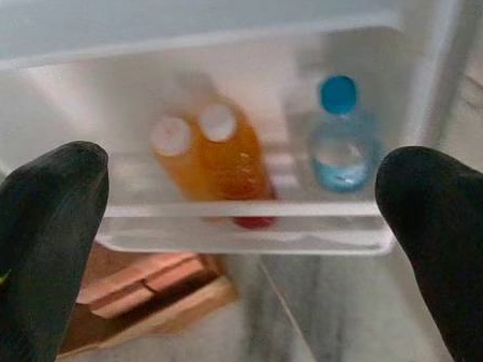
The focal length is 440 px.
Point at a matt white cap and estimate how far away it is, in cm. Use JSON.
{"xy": [218, 118], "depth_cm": 39.3}
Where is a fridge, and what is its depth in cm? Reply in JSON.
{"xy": [48, 15], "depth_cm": 28.2}
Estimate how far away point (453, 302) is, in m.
0.075
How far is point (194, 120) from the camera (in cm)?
42.5
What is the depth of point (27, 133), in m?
0.407
